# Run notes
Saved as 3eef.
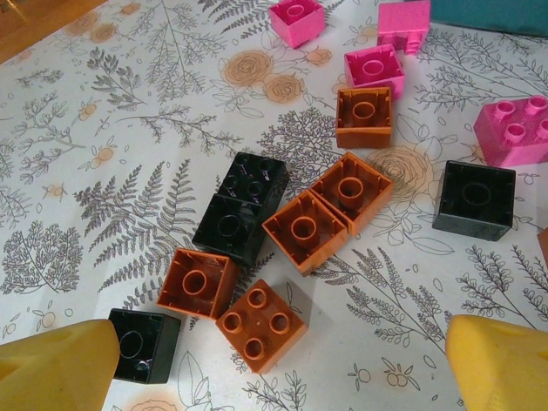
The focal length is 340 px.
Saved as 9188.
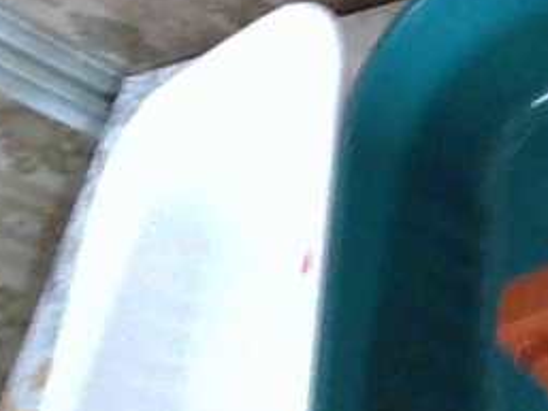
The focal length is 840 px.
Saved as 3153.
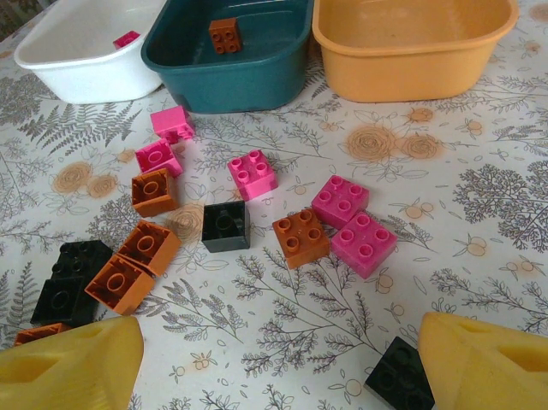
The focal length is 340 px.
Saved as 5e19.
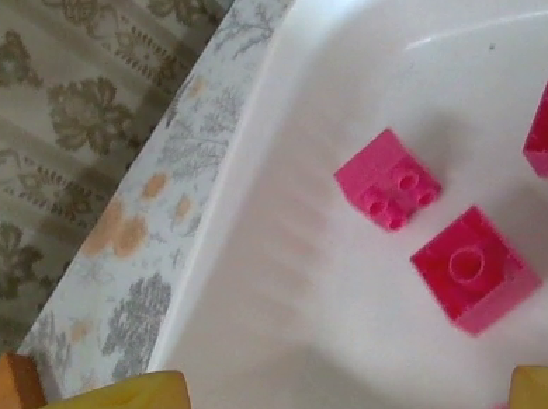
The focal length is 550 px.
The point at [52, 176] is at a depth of 48.1 centimetres.
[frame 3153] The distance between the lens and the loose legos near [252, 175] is 27.1 centimetres.
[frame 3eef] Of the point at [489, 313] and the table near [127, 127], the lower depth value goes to the point at [489, 313].
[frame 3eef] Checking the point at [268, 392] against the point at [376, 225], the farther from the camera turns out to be the point at [376, 225].
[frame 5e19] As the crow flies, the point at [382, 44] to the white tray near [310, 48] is 4.0 centimetres.
